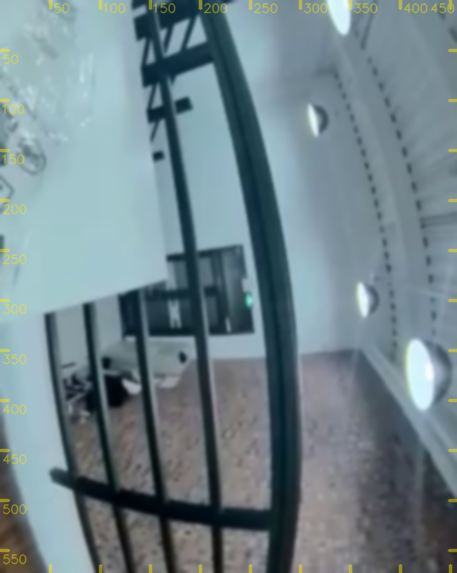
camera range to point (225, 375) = 5.94 m
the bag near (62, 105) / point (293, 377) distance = 0.74 m
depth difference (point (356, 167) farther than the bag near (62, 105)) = 5.21 m
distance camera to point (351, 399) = 4.47 m
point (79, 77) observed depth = 0.28 m
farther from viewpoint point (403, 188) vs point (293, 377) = point (403, 188)
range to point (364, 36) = 3.28 m
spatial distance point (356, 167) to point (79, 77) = 6.25 m
